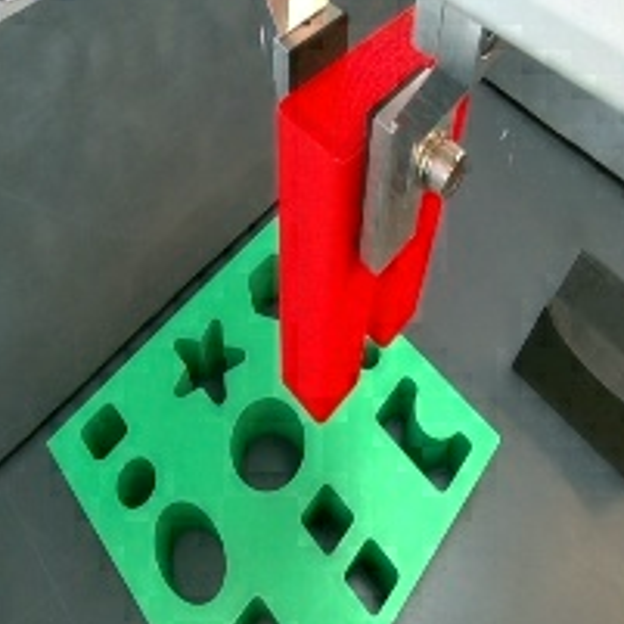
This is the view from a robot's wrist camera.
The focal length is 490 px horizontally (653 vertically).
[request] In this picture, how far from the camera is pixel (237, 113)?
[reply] 46.9 centimetres
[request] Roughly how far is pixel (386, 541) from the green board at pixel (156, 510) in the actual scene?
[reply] 15.2 centimetres
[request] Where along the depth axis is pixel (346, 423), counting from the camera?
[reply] 35.2 centimetres
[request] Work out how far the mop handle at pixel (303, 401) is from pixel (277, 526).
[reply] Not in this picture
